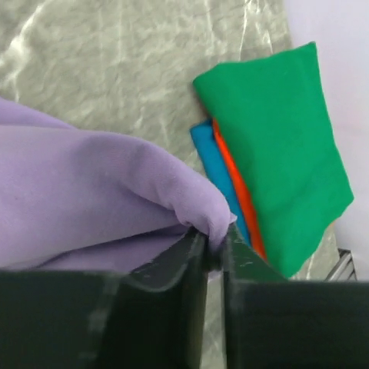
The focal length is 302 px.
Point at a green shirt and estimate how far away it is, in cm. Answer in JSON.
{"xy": [284, 153], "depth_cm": 32.3}
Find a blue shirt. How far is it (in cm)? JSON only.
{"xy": [214, 161], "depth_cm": 32.8}
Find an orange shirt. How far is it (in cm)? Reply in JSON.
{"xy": [245, 208], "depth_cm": 33.2}
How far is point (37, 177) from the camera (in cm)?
16.7
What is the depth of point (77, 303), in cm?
3.2
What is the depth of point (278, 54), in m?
0.353
